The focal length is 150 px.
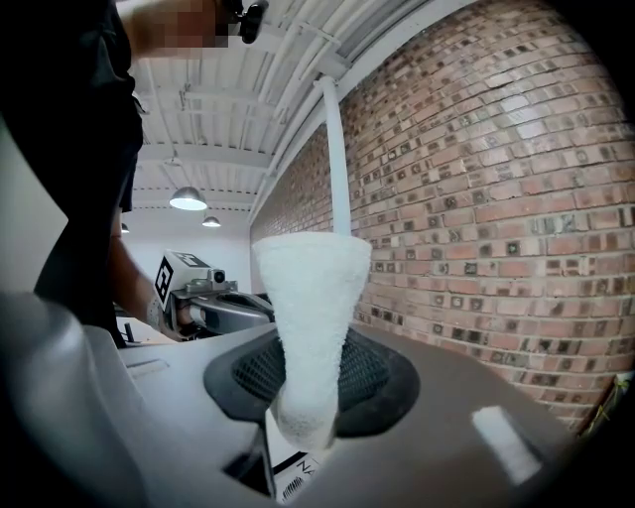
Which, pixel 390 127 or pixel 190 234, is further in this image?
pixel 190 234

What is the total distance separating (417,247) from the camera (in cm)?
56.0

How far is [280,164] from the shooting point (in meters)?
1.980

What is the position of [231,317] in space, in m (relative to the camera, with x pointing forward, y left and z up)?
(0.133, 0.087, -0.070)

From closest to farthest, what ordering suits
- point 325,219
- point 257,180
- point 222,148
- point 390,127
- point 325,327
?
point 325,327 < point 390,127 < point 325,219 < point 222,148 < point 257,180

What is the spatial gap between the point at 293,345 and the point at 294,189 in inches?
69.06

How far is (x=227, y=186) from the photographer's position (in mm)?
2955

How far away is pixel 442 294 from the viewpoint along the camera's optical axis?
459mm

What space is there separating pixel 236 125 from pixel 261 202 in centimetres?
169.0

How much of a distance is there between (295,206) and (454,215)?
1.439 metres

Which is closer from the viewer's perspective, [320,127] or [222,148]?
[320,127]

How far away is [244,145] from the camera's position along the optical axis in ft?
6.131

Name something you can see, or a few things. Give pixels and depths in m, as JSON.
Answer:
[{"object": "cloth", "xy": [314, 327], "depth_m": 0.074}]

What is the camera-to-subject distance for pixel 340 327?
7.9 cm

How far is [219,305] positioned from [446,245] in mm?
669

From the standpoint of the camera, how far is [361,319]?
0.806 m

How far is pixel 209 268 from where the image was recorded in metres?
0.185

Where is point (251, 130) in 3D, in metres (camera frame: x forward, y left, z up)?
(1.585, 0.874, 1.571)
